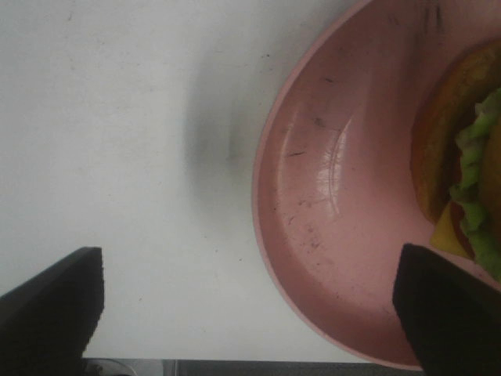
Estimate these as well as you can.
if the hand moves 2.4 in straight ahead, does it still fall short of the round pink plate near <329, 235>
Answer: yes
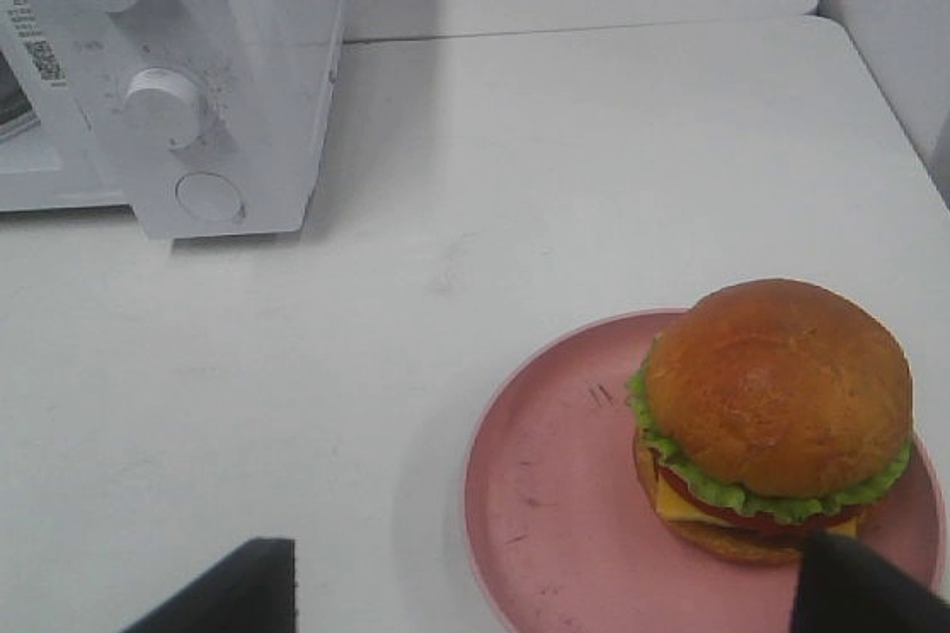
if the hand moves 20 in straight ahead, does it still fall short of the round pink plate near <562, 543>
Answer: no
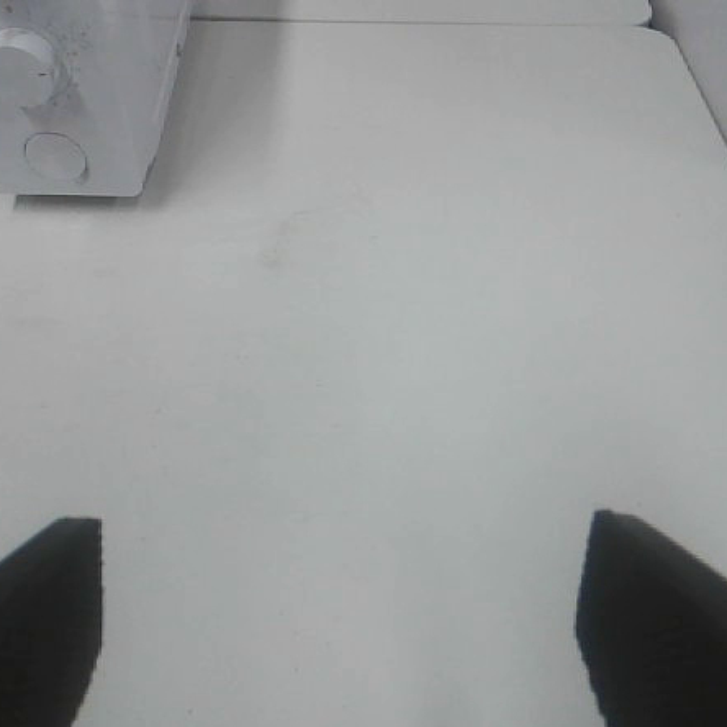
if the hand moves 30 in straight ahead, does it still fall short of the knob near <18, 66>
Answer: no
